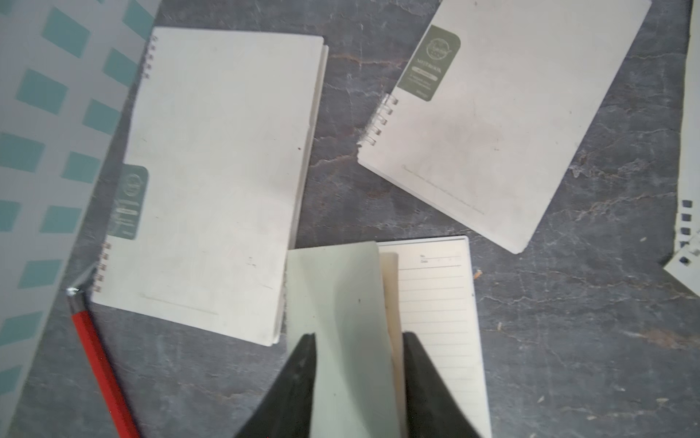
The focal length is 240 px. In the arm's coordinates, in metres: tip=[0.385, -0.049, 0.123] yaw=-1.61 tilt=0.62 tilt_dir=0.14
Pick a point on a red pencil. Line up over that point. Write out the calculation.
Red pencil: at (98, 364)
Where the gripper would land: (369, 296)
Error right in the picture ~ -0.254 m
Error up in the picture ~ -0.064 m
Picture right, in the arm's axes = (cos(yaw), sin(yaw)) = (cos(-1.61), sin(-1.61)) = (-0.039, -0.999)
Picture up, in the arm's axes = (-sin(yaw), cos(yaw)) = (0.999, -0.039)
Move = error right * picture right + error up * picture up = -0.254 * (-0.039, -0.999) + (-0.064) * (0.999, -0.039) = (-0.054, 0.256) m
Goal = tip + move = (0.385, -0.049) + (-0.054, 0.256) = (0.331, 0.207) m
Distance to move = sqrt((-0.054)**2 + 0.256**2) = 0.262 m
Already lined up (within 0.02 m)? 0.262 >= 0.02, so no
